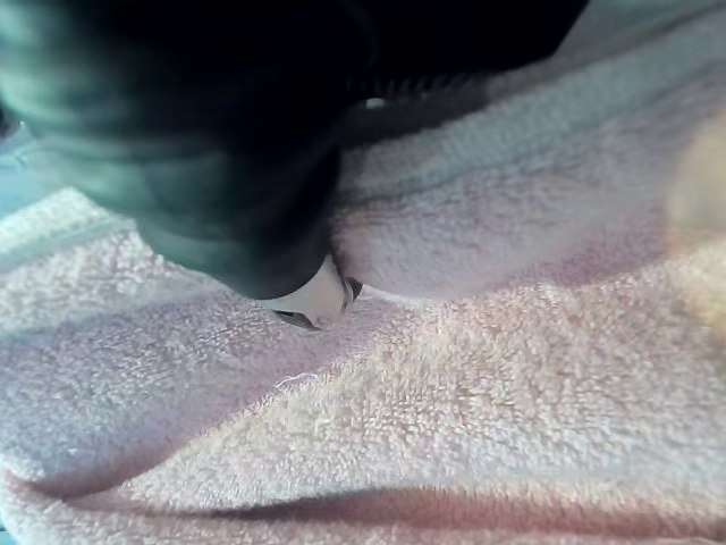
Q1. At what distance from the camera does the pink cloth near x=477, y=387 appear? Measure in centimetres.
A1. 10.6

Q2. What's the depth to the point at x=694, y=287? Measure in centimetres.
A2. 10.5

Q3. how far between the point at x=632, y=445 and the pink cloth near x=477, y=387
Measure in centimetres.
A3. 4.9

